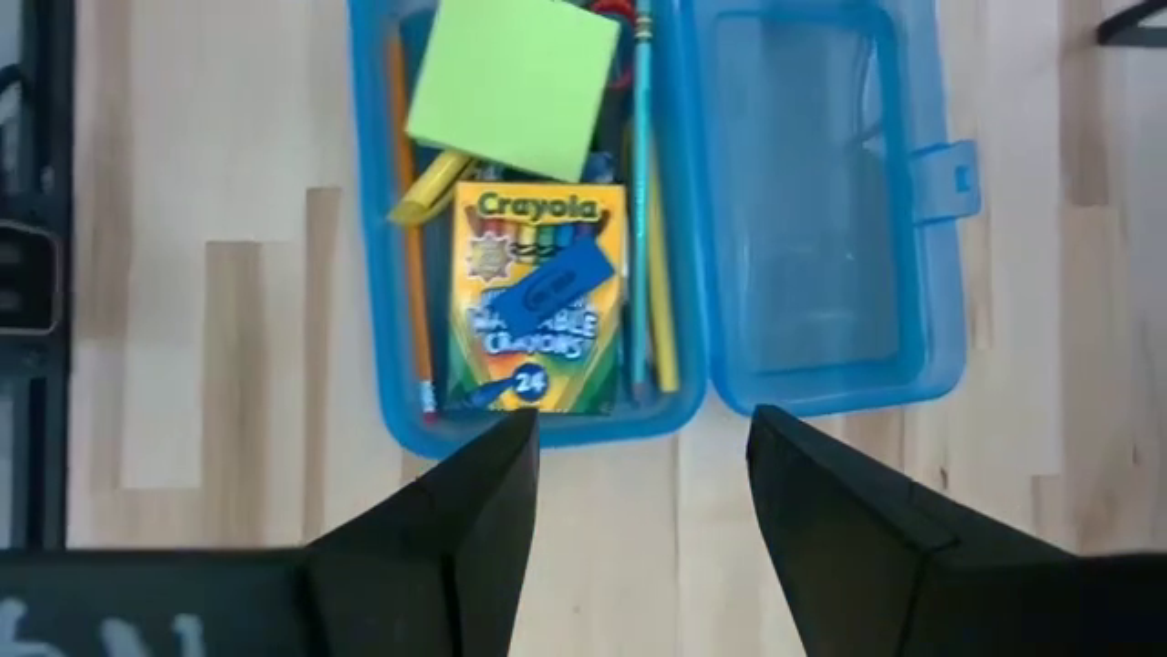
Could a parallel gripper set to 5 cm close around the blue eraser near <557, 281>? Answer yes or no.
yes

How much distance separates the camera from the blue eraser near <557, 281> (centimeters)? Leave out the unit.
25

